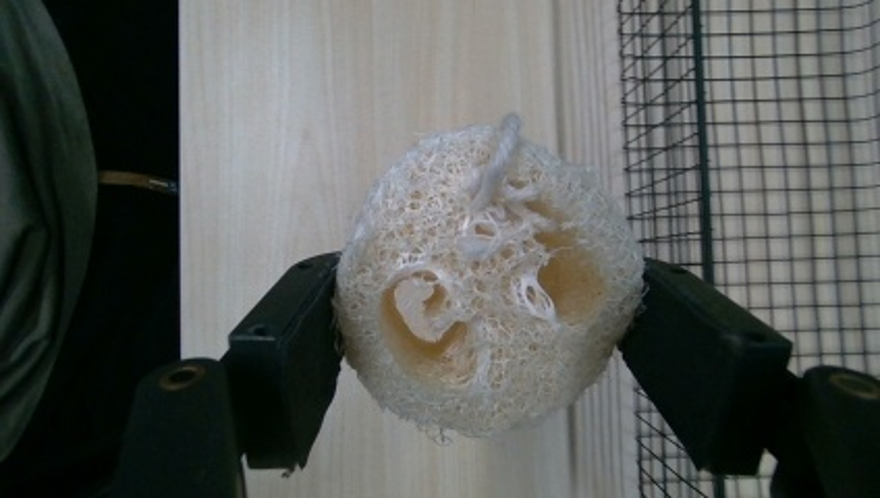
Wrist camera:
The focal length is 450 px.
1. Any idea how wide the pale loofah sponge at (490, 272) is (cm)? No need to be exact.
5 cm or so.
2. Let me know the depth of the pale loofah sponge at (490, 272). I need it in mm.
Roughly 71 mm from the viewpoint.
